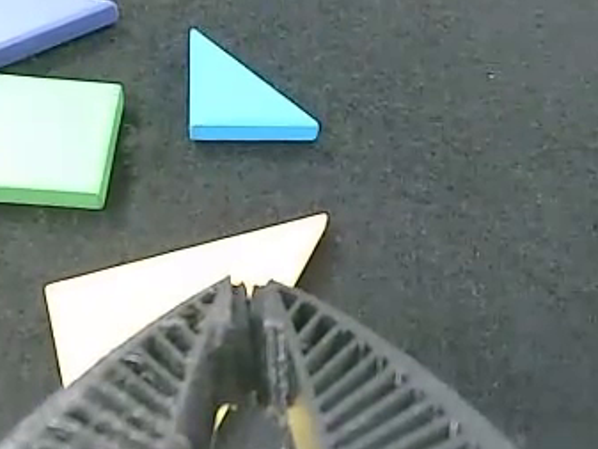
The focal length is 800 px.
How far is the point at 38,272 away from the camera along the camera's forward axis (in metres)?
0.195

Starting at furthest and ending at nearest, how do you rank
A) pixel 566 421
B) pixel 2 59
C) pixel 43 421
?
pixel 2 59, pixel 566 421, pixel 43 421

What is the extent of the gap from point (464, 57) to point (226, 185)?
0.269 feet

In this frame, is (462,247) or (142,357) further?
(462,247)

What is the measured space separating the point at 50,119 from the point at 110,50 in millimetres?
31

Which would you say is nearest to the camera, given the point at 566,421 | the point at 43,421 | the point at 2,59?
the point at 43,421

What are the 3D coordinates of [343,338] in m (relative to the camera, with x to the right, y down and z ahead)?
(0.006, 0.016, 0.112)

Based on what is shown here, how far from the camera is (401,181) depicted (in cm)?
21.3

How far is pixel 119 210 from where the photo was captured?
20.4 centimetres

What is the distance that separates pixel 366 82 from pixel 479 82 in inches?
1.31

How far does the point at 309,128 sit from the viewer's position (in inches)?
8.42

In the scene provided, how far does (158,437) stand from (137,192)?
0.120 metres

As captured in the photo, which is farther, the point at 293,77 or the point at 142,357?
the point at 293,77

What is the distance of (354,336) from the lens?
111 mm

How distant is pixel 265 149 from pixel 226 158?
0.011 meters

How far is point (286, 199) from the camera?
0.208m

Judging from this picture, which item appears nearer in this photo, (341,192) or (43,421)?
(43,421)

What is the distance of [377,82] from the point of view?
22.7cm

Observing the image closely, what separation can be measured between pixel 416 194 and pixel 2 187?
104 mm

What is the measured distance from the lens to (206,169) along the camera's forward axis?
21.0cm

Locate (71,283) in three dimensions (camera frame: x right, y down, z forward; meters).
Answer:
(-0.054, 0.014, 0.194)

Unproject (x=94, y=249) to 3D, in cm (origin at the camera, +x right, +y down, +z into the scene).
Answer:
(-5.0, 0.6, 19.9)

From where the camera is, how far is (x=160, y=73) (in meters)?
0.223
